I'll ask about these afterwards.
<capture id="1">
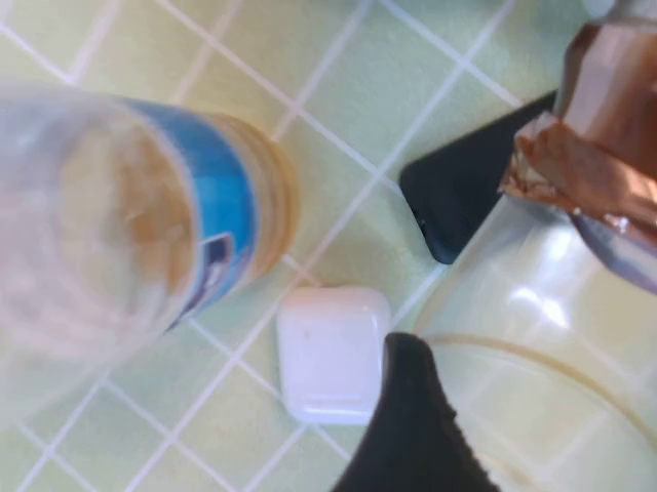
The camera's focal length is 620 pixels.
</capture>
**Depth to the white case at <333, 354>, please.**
22.6 cm.

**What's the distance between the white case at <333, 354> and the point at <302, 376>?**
1.6 cm.

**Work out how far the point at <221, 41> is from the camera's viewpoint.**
23.5 cm.

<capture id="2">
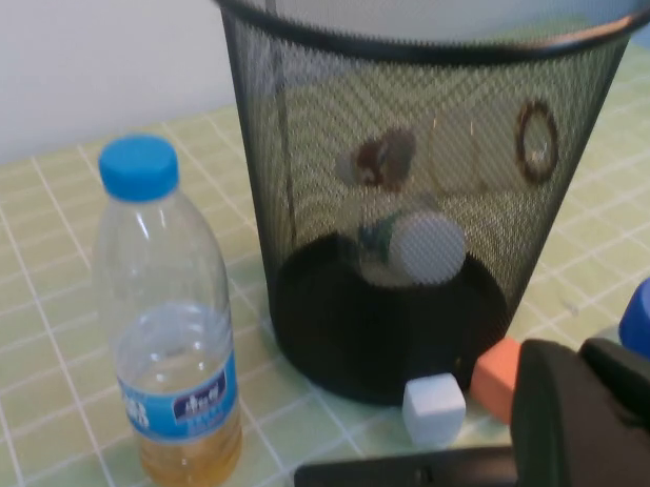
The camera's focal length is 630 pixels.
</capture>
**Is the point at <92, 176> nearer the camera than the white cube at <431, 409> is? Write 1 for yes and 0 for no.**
0

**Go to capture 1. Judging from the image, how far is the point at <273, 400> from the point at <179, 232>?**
14.0 cm.

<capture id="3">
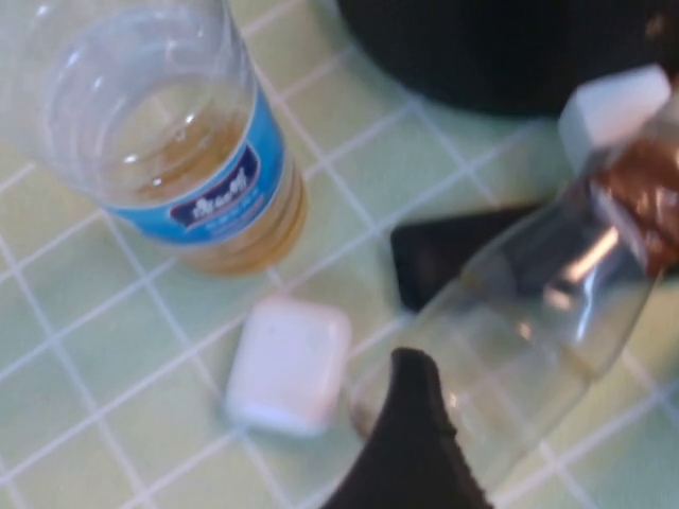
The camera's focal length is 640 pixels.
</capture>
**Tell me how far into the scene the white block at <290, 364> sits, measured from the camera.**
25.0 cm.

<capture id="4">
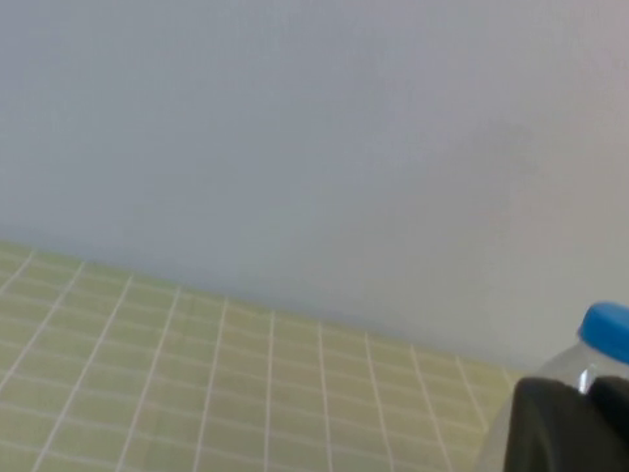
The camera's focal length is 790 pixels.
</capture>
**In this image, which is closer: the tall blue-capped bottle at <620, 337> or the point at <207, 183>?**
The tall blue-capped bottle at <620, 337>.

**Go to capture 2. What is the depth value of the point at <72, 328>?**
49.8 cm.

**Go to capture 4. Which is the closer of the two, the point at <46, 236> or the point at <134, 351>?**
The point at <134, 351>.

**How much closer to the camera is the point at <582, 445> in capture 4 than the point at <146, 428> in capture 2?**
25.6 cm.

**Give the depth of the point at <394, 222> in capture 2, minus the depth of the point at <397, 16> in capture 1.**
10.2 cm.

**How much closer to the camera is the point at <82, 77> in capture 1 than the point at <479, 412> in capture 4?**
44.3 cm.

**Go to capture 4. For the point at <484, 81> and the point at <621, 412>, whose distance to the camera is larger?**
The point at <484, 81>.

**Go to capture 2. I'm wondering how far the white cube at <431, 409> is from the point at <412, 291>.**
8.1 cm.

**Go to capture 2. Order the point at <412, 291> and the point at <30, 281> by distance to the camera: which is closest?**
The point at <412, 291>.

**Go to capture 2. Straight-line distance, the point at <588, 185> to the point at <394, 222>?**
38.8 cm.

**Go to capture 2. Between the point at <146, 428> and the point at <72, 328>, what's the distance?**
18.6 cm.

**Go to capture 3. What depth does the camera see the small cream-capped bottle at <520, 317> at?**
21.0 cm.

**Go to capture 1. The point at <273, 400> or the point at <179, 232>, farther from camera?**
The point at <273, 400>.

